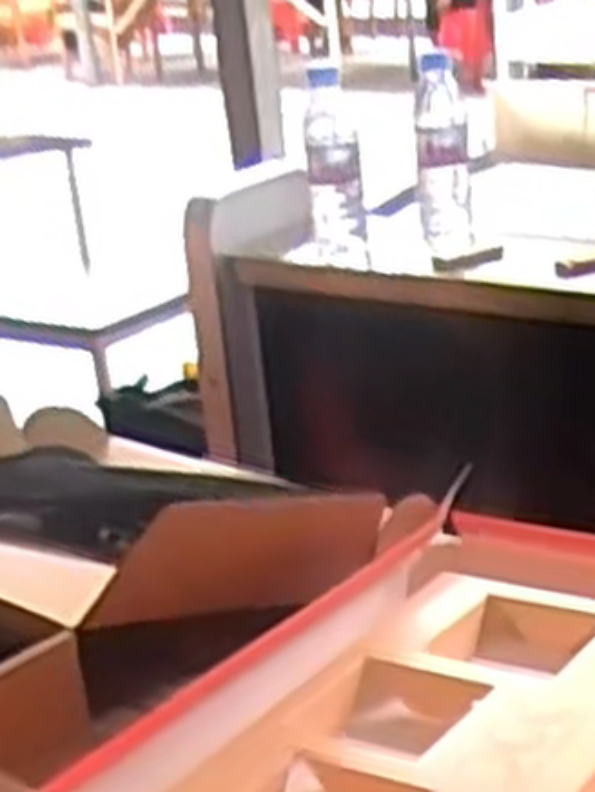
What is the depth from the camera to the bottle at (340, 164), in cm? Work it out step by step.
Opposite edges: (324, 60), (345, 264)
True size parallel to the image plane ≈ 20.6 cm
Size in the image = sqrt((345 - 324)^2 + (264 - 60)^2) = 205 px
Focal length ≈ 1430 px
Depth = focal length * true size / size in the image = 1430 * 20.6 / 205 = 143.7 cm
